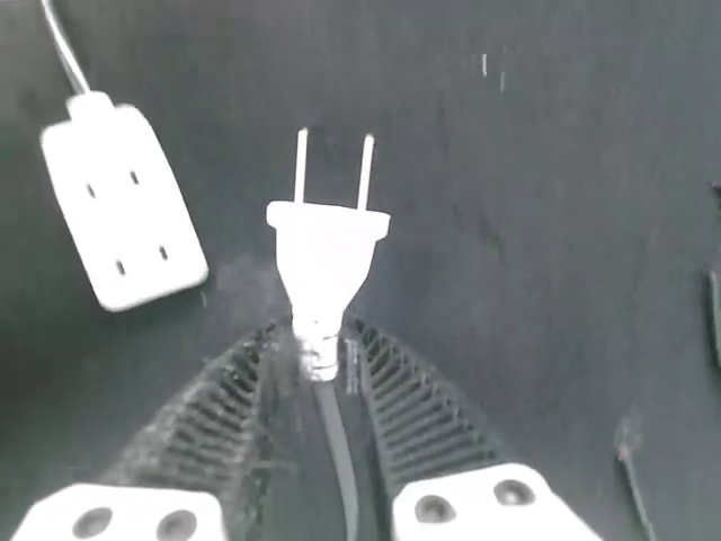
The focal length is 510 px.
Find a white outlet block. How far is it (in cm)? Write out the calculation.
Position in the image: (118, 196)
Endpoints: (80, 95), (157, 296)
Size in pixels = √((157 − 80)² + (296 − 95)²) = 215 px
True size ≈ 6.0 cm
Depth = focal length × true size ÷ size in pixels = 510 × 6.0 ÷ 215 = 14.2 cm
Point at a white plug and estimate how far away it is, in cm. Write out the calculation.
Position in the image: (327, 241)
Endpoints: (278, 235), (369, 267)
Size in pixels = √((369 − 278)² + (267 − 235)²) = 96 px
True size ≈ 2.2 cm
Depth = focal length × true size ÷ size in pixels = 510 × 2.2 ÷ 96 = 11.7 cm
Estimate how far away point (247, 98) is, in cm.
16.3
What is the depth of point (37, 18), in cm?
15.0
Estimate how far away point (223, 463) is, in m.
0.084
